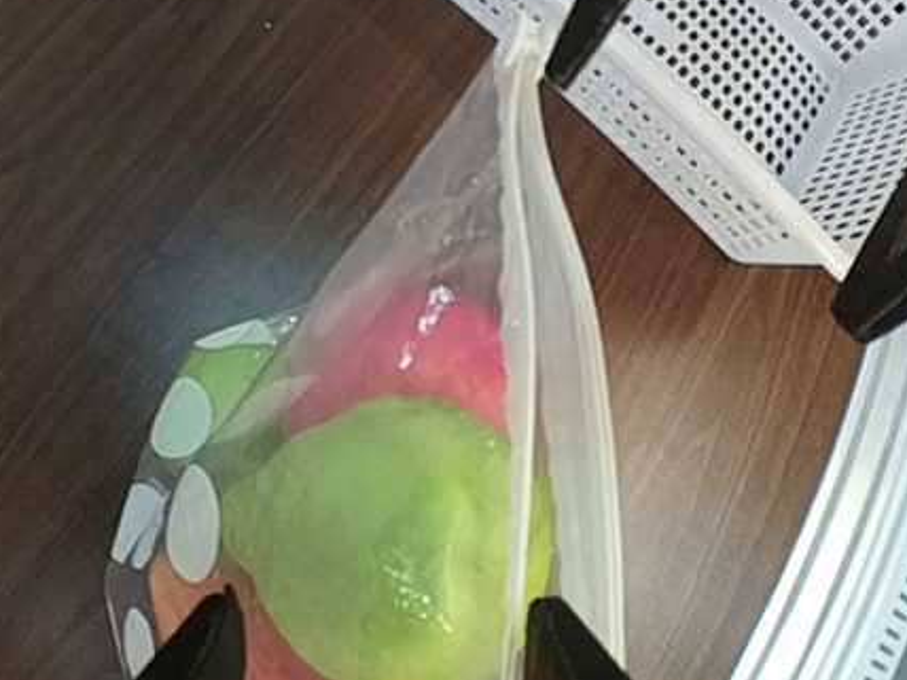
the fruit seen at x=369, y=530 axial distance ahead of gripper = 0.035 meters.
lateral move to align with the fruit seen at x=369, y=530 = 0.003 meters left.
